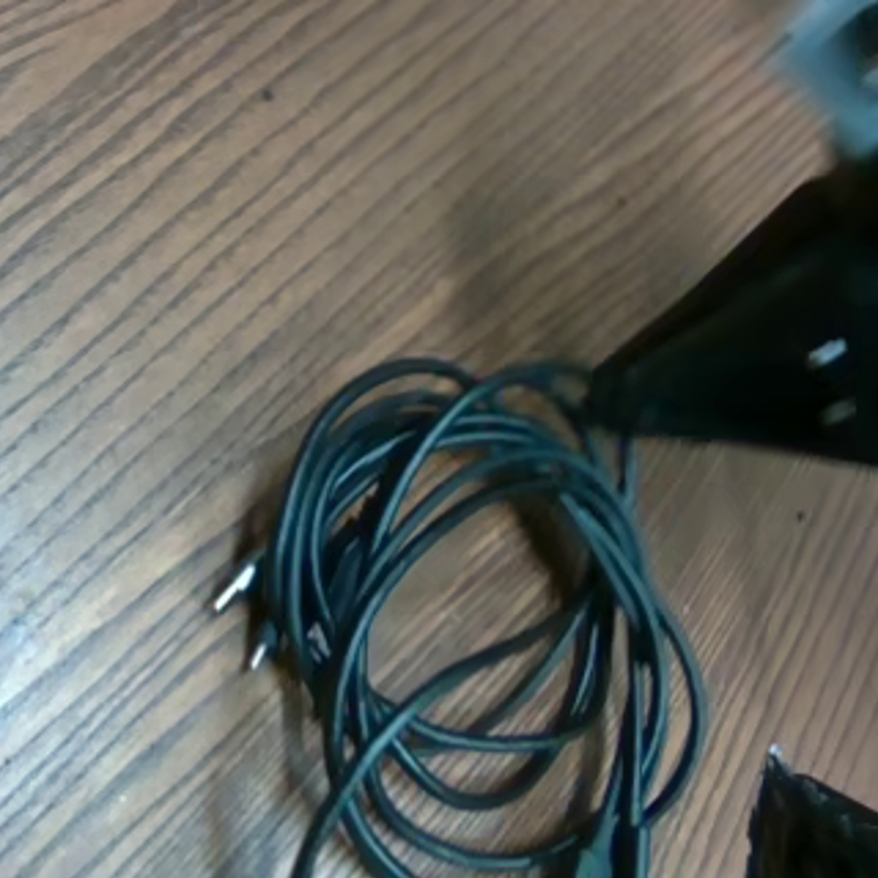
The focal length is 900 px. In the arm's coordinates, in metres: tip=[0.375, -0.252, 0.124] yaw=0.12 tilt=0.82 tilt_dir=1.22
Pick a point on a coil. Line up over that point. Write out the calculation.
Coil: at (481, 662)
Going straight down, the gripper lands at: (80, 758)
Error right in the image ≈ 0.111 m
Error up in the image ≈ 0.027 m
Image right, in the arm's axes = (cos(yaw), sin(yaw)) = (cos(0.12), sin(0.12)) = (0.993, 0.120)
Image up, in the arm's axes = (-sin(yaw), cos(yaw)) = (-0.120, 0.993)
Move = error right × image right + error up × image up = 0.111 × (0.993, 0.120) + 0.027 × (-0.120, 0.993) = (0.107, 0.040) m
Target = tip + move = (0.375, -0.252) + (0.107, 0.040) = (0.482, -0.212) m
Distance to move = √(0.107² + 0.040²) = 0.114 m
Lined up to begin with (within 0.02 m)? 0.114 ≥ 0.02, so no
